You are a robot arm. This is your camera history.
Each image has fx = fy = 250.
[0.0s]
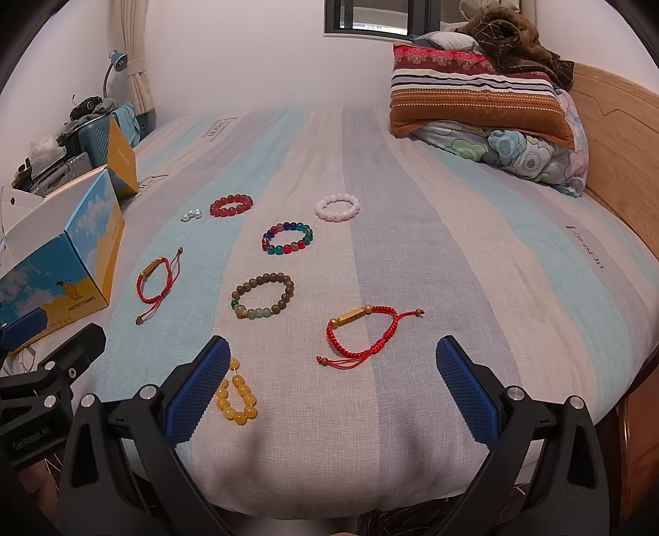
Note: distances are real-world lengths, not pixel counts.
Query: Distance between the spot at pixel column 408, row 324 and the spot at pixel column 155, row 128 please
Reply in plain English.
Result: Close to 161.2 cm.
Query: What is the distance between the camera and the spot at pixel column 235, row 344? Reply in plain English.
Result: Its depth is about 21.1 cm.
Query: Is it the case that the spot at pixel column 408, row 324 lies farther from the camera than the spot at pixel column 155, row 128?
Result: nope
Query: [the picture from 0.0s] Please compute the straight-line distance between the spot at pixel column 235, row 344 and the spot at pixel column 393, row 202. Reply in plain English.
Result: About 32.8 cm, straight-line.
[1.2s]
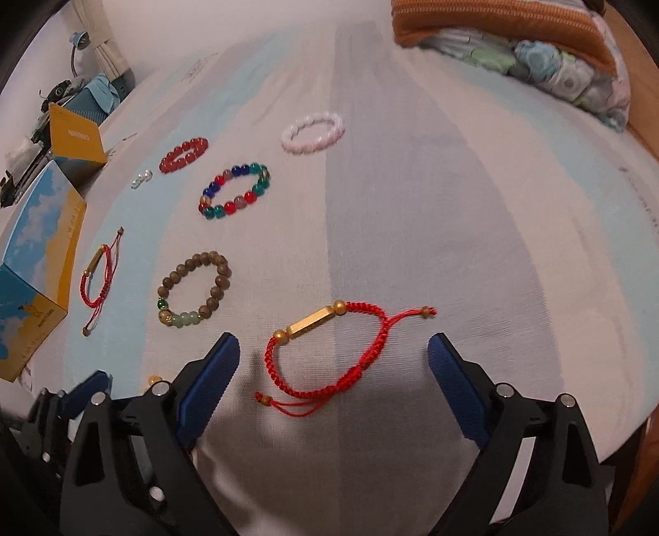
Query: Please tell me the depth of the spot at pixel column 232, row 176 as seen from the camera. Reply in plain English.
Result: Its depth is about 21.6 cm.
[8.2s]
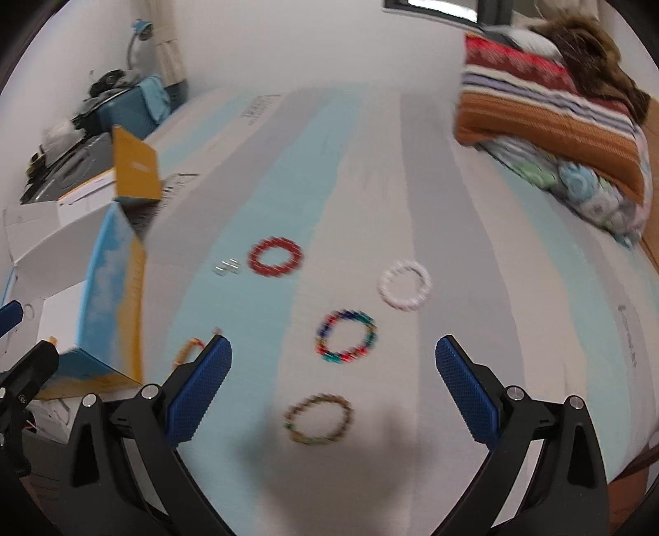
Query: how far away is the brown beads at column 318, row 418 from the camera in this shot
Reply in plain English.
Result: I'd estimate 21.8 cm.
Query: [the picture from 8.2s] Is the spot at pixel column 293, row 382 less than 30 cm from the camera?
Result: yep
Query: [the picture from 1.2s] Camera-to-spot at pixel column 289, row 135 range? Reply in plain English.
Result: I'd estimate 23.8 cm.
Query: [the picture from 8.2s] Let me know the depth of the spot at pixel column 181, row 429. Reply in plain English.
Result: It's 5.8 cm away.
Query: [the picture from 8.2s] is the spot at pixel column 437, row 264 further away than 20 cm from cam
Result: yep
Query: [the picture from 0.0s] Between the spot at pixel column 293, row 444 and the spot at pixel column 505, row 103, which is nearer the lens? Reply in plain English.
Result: The spot at pixel column 293, row 444, by the look of it.
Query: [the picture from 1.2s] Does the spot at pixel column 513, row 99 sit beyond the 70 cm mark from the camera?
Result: nope
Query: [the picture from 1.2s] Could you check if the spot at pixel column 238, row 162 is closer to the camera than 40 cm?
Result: yep
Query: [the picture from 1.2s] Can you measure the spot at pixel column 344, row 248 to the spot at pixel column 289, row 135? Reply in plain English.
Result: 15.6 cm or so.
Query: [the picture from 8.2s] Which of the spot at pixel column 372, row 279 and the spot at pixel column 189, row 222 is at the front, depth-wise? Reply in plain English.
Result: The closer one is the spot at pixel column 372, row 279.
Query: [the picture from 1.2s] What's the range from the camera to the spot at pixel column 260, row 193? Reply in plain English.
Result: That's 19.9 cm.
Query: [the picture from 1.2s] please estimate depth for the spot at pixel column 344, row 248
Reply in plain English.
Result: 16.7 cm or so.
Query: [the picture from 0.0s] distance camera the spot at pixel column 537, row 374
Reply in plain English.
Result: About 17.9 cm.
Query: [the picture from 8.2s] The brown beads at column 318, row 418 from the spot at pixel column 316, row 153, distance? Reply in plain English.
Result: The distance is about 54.2 cm.
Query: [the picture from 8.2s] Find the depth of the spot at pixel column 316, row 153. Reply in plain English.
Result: Looks like 55.8 cm.
